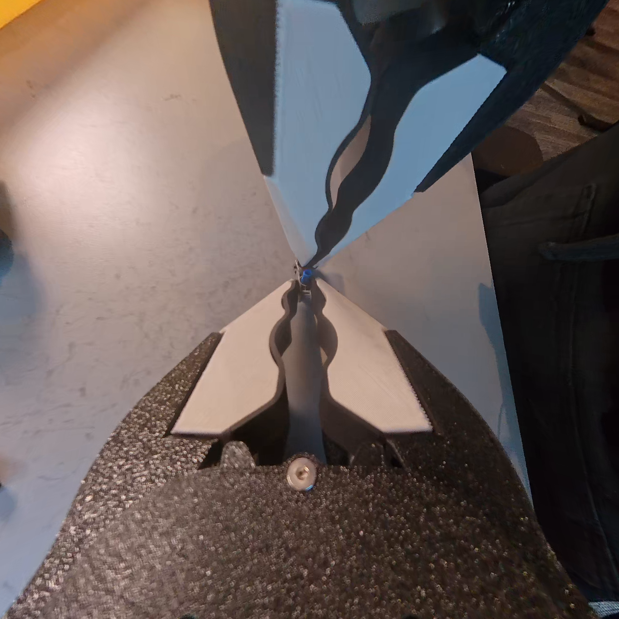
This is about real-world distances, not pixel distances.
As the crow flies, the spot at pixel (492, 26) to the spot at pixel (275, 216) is 0.133 metres.
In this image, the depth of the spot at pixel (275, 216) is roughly 0.178 metres.
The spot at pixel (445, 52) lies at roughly 0.069 metres from the camera.
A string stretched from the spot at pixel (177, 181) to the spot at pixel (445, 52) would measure 0.158 metres.
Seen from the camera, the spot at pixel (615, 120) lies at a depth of 1.846 metres.
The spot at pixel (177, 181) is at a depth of 0.169 metres.
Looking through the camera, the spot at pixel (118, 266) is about 0.146 metres away.
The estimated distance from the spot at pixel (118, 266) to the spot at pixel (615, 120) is 3.137 metres.
